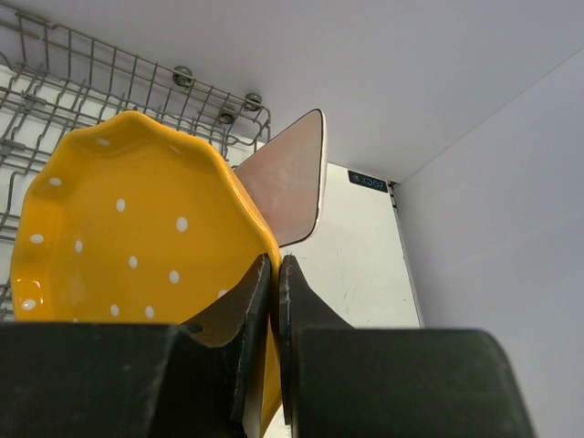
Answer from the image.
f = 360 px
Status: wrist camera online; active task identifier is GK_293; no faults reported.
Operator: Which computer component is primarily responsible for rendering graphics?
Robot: The graphics processing unit
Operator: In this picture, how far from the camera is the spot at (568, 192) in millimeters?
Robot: 538
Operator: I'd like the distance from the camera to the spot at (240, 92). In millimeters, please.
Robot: 609
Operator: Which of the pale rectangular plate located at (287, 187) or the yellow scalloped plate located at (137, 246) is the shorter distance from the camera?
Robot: yellow scalloped plate
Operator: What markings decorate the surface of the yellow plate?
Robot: The surface is decorated with scattered white spots.
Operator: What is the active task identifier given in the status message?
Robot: GK_293
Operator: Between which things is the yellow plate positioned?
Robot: Between the black gripper fingers
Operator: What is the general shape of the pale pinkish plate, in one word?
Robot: Rectangular
